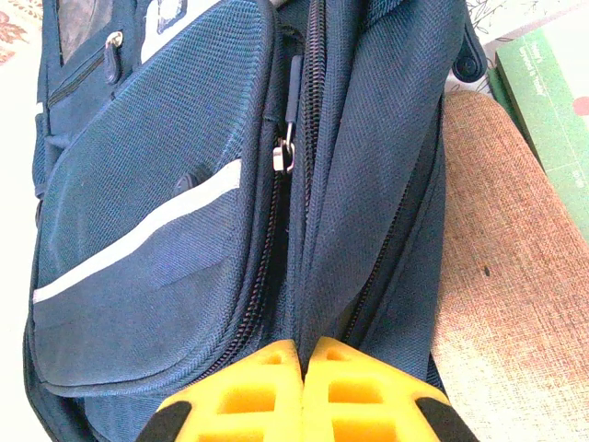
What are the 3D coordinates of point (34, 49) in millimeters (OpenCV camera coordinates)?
(-325, -212, 440)

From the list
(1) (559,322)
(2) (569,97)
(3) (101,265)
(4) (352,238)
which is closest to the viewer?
(4) (352,238)

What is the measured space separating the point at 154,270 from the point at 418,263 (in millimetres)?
104

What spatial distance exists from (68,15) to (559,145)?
0.364 metres

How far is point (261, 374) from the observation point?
7.2cm

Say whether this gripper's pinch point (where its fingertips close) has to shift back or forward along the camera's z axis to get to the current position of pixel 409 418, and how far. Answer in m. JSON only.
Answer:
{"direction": "back", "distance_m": 0.035}

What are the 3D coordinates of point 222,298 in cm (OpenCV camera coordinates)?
(-2.4, 2.5, 11.6)

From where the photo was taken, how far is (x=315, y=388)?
0.067m

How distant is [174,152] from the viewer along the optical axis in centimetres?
14.7

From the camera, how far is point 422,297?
12.7cm

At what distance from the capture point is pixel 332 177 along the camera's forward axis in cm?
9.3

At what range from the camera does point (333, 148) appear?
0.096 meters

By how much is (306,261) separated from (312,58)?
57 millimetres

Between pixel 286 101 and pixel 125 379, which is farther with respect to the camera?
pixel 125 379

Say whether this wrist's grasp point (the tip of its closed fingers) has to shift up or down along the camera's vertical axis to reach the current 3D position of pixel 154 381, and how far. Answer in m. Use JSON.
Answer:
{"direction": "down", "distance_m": 0.026}

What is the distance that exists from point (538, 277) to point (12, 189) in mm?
504

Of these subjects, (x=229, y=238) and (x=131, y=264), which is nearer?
(x=229, y=238)

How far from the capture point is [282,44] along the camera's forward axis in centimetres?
12.2

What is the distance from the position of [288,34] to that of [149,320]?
0.403 ft

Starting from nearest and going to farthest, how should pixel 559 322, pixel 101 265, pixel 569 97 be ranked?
1. pixel 559 322
2. pixel 569 97
3. pixel 101 265

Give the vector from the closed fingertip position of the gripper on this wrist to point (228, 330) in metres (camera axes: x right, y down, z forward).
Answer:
(-0.023, -0.001, 0.022)

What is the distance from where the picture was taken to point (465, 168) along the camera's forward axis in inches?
5.35

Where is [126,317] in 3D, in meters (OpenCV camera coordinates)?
(-0.076, 0.043, 0.158)

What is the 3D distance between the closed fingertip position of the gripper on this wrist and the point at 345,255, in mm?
29

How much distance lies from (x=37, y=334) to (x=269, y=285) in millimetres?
183

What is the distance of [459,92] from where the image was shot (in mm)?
145

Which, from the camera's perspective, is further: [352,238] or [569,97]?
[569,97]
